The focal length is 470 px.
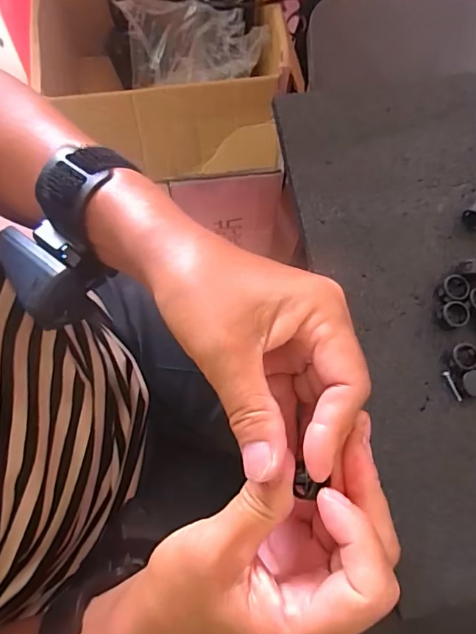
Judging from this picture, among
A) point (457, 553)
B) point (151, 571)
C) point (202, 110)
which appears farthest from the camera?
point (202, 110)

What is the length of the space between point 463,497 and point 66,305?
25.4cm

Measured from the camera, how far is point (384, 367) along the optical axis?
29.4 cm

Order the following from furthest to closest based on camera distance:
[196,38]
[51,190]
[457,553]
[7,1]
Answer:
1. [7,1]
2. [196,38]
3. [457,553]
4. [51,190]

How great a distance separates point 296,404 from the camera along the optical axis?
0.765ft

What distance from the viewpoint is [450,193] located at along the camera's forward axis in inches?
12.91

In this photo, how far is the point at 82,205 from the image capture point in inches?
9.41

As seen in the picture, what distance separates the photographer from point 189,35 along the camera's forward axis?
1.878ft

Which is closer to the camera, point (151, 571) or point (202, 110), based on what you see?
point (151, 571)

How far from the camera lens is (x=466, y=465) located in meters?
0.283

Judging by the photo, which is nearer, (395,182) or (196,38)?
(395,182)

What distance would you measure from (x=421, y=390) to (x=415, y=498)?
6.5 cm

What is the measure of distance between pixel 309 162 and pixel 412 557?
0.841ft

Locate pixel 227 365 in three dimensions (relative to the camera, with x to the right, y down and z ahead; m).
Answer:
(-0.004, 0.020, 0.191)

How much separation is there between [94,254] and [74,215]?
0.97 inches

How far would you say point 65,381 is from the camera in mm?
306

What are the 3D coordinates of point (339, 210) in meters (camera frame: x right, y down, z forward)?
(0.069, -0.071, 0.316)

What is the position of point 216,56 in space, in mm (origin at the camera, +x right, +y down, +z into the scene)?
(-26, -331, 607)

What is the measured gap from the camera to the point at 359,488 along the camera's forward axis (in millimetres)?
194

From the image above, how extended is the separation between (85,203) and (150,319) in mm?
210

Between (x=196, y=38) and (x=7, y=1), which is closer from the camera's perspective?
(x=196, y=38)

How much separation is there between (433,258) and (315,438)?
185mm

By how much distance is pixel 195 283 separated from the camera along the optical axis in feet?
0.668
